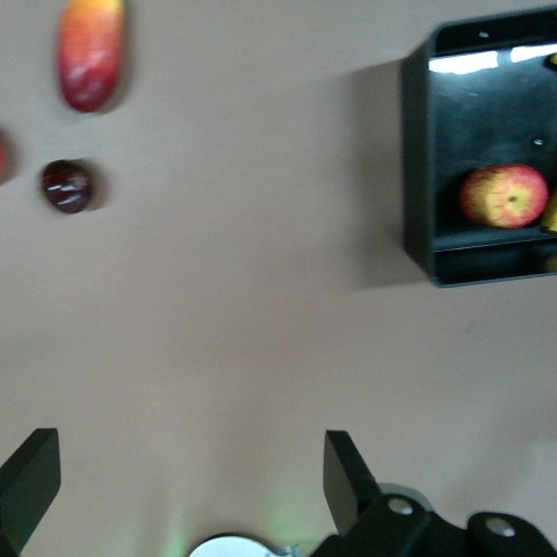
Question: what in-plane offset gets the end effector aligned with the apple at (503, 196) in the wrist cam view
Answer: Right 0.300 metres, up 0.125 metres.

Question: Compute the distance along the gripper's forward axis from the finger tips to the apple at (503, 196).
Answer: 0.305 metres.

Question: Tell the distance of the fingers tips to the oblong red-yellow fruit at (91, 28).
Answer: 0.434 metres.

